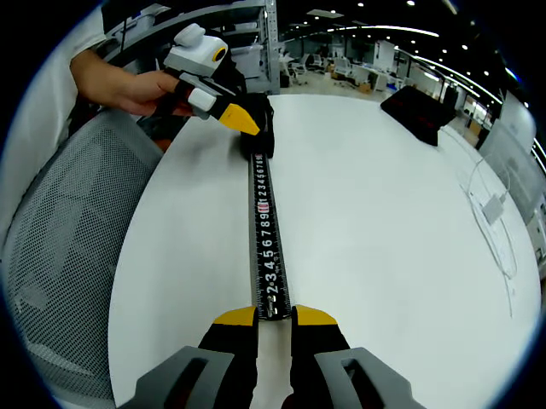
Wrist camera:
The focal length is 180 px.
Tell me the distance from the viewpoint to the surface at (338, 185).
I'd say 20.4 cm.

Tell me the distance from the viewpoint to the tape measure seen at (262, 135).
I'd say 22.5 cm.

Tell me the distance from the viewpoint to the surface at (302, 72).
I'd say 382.3 cm.

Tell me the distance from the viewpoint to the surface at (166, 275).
I'd say 14.3 cm.

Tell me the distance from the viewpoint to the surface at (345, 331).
I'd say 11.2 cm.

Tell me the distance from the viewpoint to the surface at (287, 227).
I'd say 17.2 cm.

